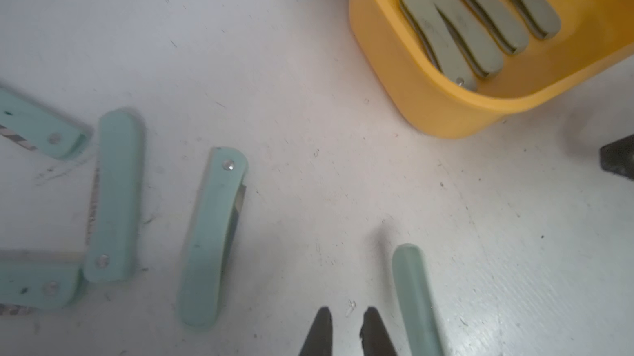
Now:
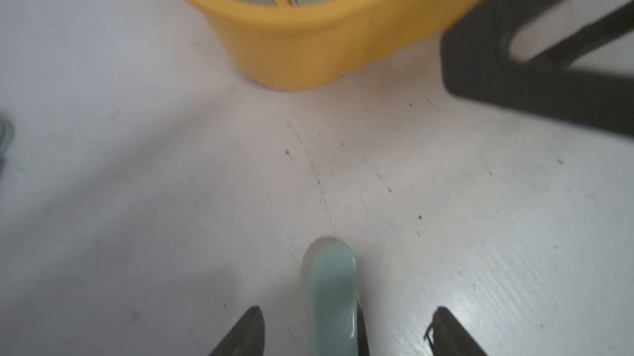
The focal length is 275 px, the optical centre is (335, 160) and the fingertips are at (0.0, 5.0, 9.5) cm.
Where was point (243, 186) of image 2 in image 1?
[413, 209]
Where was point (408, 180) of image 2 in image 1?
[530, 208]
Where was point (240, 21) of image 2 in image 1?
[456, 98]
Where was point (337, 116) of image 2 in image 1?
[473, 158]
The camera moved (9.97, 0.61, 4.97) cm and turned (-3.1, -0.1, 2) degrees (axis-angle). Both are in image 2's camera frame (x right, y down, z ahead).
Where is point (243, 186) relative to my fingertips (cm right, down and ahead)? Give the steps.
Match in image 1: (413, 209)
Lens distortion: small
Corrected for the turn = (413, 209) rotated by (3.1, 0.1, -2) degrees = (414, 191)
Disparity in x = 414 - 243 = 171 px
Pixels from centre = 414 - 335 = 79 px
Depth = (focal length * move right - pixels from centre * move ahead) / disparity = (275 * 9.97 - 79 * 4.97) / 171 = (2741.75 - 392.63) / 171 = 2349.12 / 171 = 13.7 cm
Right of the camera: about -4.7 cm
Down from the camera: about 1.2 cm
Offset = (right, down, depth) - fingertips = (-4.7, 1.2, 13.7) - (0.0, 5.0, 9.5) = (-4.7, -3.8, 4.2) cm
Would the fingertips close on that exact spot? no
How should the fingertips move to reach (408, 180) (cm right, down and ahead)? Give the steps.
Match in image 1: (530, 208)
Lens distortion: small
Corrected for the turn = (530, 208) rotated by (3.1, 0.1, -2) degrees = (531, 186)
Disparity in x = 531 - 408 = 123 px
Pixels from centre = 531 - 335 = 196 px
Depth = (focal length * move right - pixels from centre * move ahead) / disparity = (275 * 9.97 - 196 * 4.97) / 123 = (2741.75 - 974.12) / 123 = 1767.63 / 123 = 14.4 cm
Right of the camera = (x - centre x) * depth / focal length = (408 - 335) * 14.4 / 275 = 3.8 cm
Down from the camera = (y - centre y) * depth / focal length = (180 - 160) * 14.4 / 275 = 1.0 cm
Offset = (right, down, depth) - fingertips = (3.8, 1.0, 14.4) - (0.0, 5.0, 9.5) = (3.8, -4.0, 4.9) cm
Would the fingertips close on that exact spot? no
